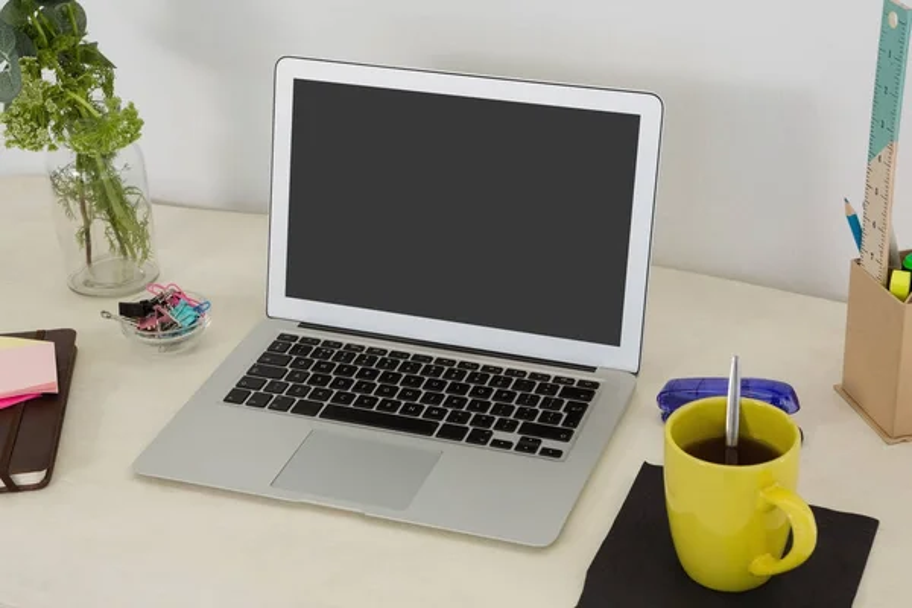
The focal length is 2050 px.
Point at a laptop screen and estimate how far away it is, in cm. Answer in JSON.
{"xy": [462, 210], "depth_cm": 164.3}
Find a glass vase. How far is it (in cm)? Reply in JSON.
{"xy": [104, 221], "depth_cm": 177.7}
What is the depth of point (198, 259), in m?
1.858
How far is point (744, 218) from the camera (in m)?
1.783
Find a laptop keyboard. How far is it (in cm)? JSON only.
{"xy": [418, 394], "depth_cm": 160.5}
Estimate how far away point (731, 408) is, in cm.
139.0
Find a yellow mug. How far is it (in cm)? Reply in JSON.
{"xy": [734, 499], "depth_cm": 135.7}
